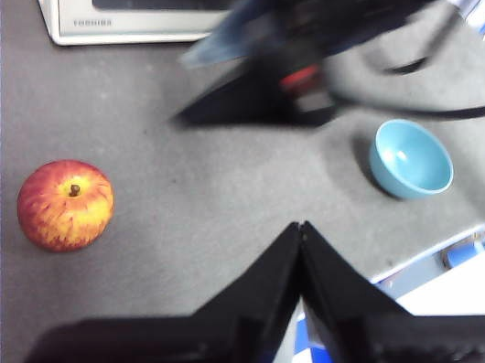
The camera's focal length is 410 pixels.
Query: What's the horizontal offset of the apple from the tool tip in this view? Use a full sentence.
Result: In the left-right direction, the apple is displaced from the claw by 192 millimetres left.
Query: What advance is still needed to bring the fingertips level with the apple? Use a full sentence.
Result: For the fingertips to be even with the apple, the arm must advance 201 millimetres.
